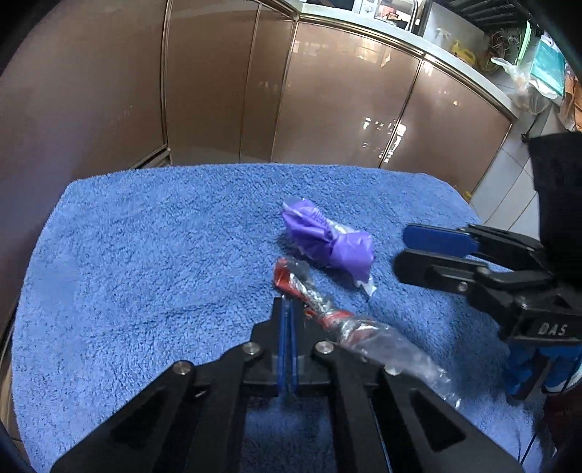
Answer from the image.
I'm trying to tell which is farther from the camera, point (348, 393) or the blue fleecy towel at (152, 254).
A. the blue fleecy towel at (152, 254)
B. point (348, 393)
A. the blue fleecy towel at (152, 254)
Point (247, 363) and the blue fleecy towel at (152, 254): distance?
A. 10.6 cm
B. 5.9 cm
A. 10.6 cm
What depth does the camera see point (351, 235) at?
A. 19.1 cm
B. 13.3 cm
B. 13.3 cm
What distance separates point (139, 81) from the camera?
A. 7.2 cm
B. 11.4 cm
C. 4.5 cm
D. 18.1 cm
D. 18.1 cm
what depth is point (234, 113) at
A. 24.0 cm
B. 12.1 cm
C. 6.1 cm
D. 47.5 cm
D. 47.5 cm
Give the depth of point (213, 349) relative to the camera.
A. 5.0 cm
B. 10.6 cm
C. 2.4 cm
B. 10.6 cm
